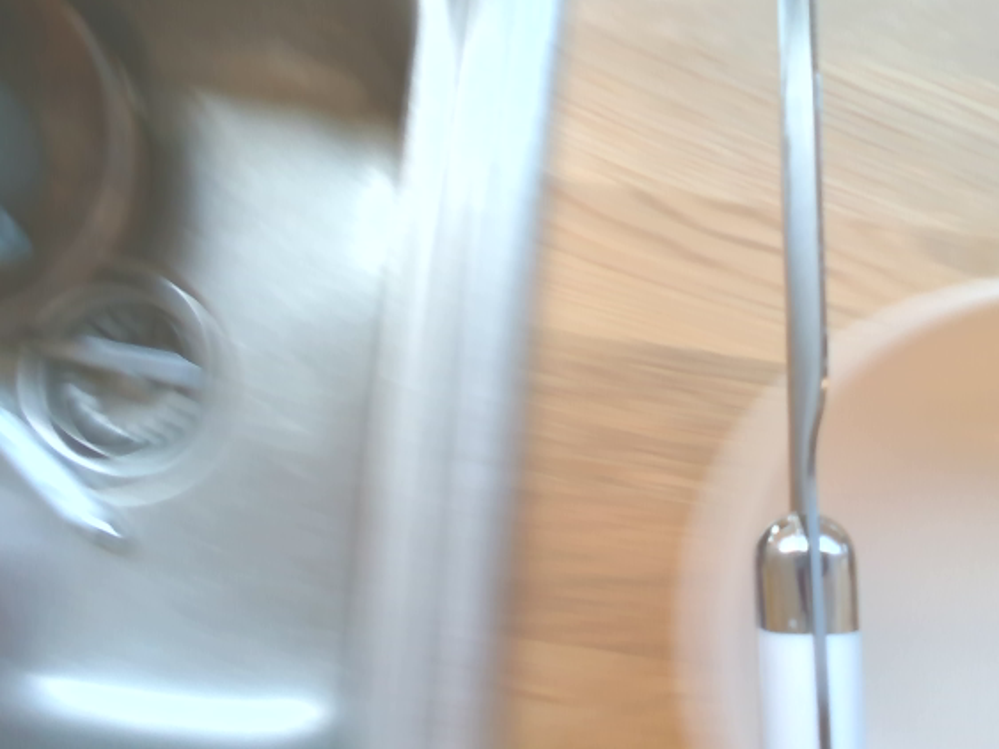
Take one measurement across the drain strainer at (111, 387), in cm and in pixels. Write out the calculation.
Physical span: about 9.6 cm
Edge pixels: (97, 470), (130, 283)
Span in pixels = sqrt((130 - 97)^2 + (470 - 283)^2) = 190 px
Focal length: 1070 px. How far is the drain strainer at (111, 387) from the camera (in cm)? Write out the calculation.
Depth = focal length * physical span / span in pixels = 1070 * 9.6 / 190 = 54.1 cm
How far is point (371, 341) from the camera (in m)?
0.55
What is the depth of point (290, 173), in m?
0.55
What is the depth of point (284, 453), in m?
0.55
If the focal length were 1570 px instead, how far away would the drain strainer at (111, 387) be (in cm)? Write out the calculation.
Depth = focal length * physical span / span in pixels = 1570 * 9.6 / 190 = 79.3 cm
